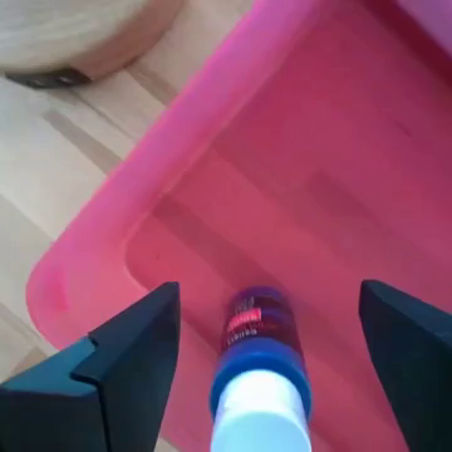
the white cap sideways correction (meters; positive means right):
-0.005
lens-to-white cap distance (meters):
0.108
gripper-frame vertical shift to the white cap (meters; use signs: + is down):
+0.030
